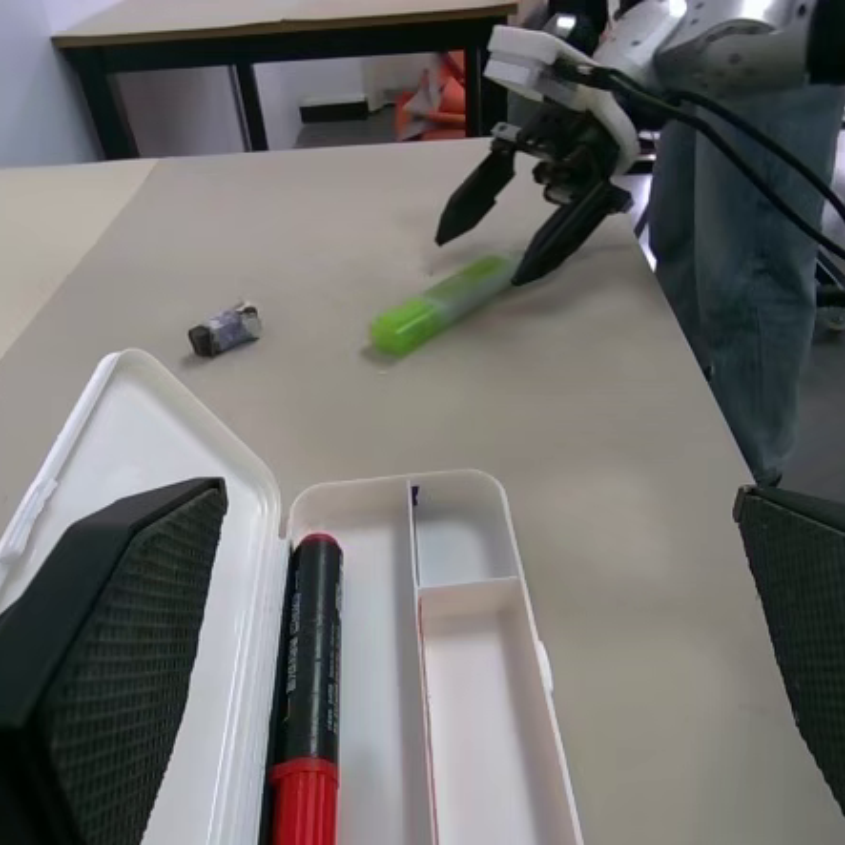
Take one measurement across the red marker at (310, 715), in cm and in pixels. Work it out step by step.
Real size ≈ 1.6 cm
Endpoints: (283, 715), (339, 716)
Size in pixels = √((339 − 283)² + (716 − 715)²) = 56 px
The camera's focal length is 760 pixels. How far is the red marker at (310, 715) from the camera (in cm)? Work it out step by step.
Distance from the camera = focal length × real size ÷ size in pixels = 760 × 1.6 ÷ 56 = 21.7 cm
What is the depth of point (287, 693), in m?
0.233
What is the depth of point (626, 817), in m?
0.201
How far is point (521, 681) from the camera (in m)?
0.235
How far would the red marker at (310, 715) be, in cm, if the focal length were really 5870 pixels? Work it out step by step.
Distance from the camera = focal length × real size ÷ size in pixels = 5870 × 1.6 ÷ 56 = 167.7 cm
